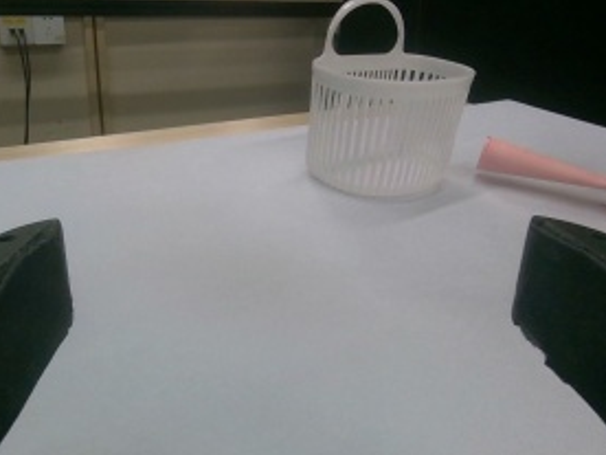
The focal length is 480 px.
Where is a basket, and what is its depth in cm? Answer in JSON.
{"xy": [387, 97], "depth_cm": 33.4}
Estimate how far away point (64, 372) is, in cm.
20.9
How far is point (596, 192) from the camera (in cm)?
41.3
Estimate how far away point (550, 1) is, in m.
1.16
